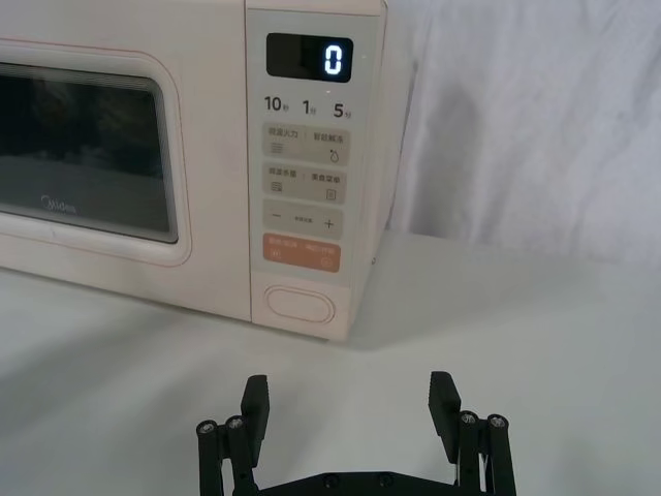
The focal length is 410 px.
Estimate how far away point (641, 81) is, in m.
0.494
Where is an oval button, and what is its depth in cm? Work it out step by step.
Location: (287, 302)
Endpoints: (265, 298), (333, 311)
Size in the image = sqrt((333 - 265)^2 + (311 - 298)^2) = 69 px
True size: about 5.5 cm
Depth = focal length * true size / size in the image = 410 * 5.5 / 69 = 32.7 cm
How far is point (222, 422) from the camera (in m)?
0.268
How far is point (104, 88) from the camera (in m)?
0.280
